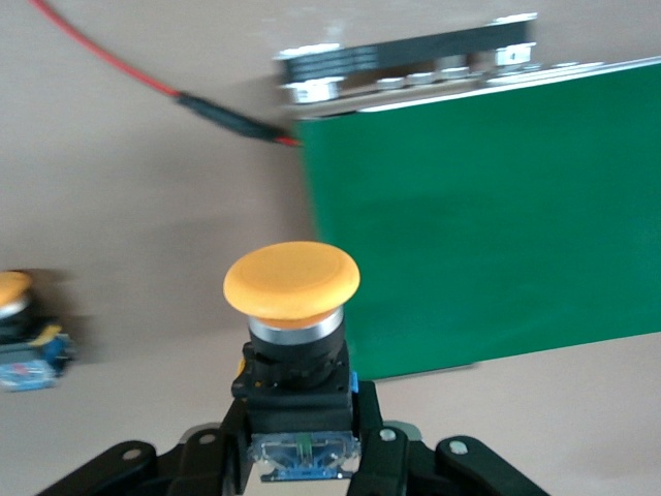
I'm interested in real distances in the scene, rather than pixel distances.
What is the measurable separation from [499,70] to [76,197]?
0.820ft

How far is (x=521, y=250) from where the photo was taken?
201mm

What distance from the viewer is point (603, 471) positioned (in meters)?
0.40

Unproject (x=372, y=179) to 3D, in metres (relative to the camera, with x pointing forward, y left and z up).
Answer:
(0.183, -0.018, 0.033)

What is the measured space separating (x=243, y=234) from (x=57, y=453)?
0.856 feet

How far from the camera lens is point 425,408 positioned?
343 millimetres

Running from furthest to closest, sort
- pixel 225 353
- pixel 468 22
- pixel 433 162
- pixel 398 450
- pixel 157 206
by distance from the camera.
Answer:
pixel 225 353, pixel 157 206, pixel 468 22, pixel 433 162, pixel 398 450

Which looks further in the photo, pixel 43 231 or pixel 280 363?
pixel 43 231

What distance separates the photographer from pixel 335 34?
8.57 inches

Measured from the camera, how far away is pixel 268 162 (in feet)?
0.80

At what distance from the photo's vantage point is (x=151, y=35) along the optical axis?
0.21 meters

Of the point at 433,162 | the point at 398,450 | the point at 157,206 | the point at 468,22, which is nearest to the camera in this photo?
the point at 398,450

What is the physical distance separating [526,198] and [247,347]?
0.474ft

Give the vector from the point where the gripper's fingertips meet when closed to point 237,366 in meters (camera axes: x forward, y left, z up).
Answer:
(0.144, 0.064, -0.026)

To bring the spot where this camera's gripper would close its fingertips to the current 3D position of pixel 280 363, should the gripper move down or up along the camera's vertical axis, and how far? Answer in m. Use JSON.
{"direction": "up", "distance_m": 0.030}

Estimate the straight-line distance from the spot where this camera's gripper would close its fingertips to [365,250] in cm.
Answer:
7.7

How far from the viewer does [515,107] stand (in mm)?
171

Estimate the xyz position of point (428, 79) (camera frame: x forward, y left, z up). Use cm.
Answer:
(17.6, -4.2, 7.7)

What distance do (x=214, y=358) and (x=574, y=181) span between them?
0.859 feet

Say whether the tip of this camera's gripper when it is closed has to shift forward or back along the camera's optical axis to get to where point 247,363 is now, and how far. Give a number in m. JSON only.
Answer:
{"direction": "back", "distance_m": 0.032}

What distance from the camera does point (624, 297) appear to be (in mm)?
216

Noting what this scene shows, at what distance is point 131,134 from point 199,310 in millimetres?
124

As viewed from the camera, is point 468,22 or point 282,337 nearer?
point 282,337

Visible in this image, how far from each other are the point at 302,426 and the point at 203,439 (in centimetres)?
2.9

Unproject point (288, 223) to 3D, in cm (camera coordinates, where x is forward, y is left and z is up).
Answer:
(26.3, 2.9, 1.9)

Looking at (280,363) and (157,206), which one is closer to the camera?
(280,363)

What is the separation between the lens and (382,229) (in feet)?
0.64
